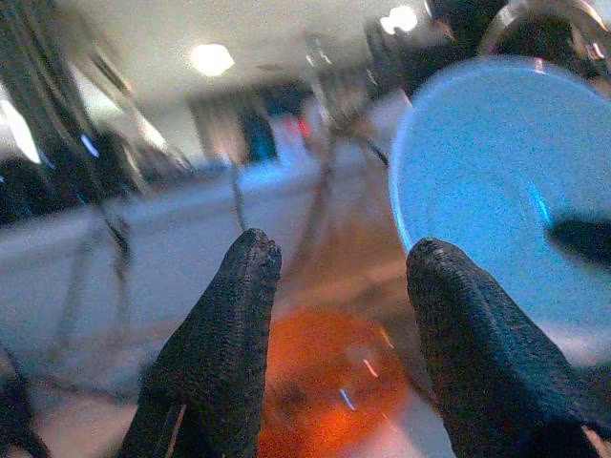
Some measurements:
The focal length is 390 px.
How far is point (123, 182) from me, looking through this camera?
52.3 centimetres

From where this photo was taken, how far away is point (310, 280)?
55.9 centimetres

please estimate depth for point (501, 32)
45.7 centimetres

